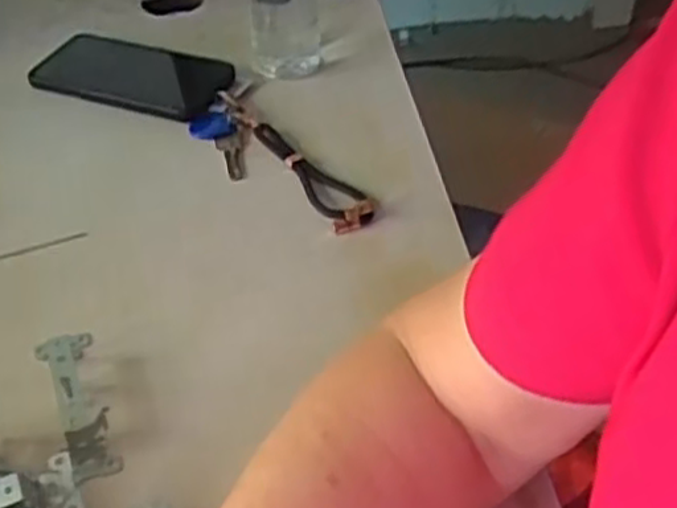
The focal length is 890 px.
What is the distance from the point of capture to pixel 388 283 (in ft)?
1.891

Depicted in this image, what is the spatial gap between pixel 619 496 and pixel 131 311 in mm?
331

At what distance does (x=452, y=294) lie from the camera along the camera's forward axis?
0.405 m

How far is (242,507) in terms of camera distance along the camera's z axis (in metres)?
0.350

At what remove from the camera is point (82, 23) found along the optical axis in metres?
0.845

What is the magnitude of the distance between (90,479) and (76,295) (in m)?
0.134

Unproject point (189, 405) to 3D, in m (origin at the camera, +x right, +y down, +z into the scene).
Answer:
(-0.083, 0.084, 0.486)

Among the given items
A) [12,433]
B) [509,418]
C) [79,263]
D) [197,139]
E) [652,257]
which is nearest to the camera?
[652,257]

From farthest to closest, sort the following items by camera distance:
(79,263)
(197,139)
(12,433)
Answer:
(197,139) > (79,263) > (12,433)

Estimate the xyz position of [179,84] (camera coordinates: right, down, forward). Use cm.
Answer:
(-12.5, -13.3, 69.2)

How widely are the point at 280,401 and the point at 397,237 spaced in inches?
5.90

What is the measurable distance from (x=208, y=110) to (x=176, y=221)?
12.9 centimetres

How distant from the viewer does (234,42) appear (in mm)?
896

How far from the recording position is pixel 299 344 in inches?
21.15

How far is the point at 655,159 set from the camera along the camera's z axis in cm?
28.6

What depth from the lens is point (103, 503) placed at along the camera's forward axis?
462 mm

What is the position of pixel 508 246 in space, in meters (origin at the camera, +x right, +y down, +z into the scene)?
(0.068, -0.003, 0.361)

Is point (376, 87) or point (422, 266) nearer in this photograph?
point (422, 266)

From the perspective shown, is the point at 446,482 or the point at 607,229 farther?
the point at 446,482

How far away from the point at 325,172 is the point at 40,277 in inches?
8.51

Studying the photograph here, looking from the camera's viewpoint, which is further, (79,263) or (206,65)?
(206,65)

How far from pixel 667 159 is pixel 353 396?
16.5 cm

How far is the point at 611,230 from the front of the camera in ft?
1.010
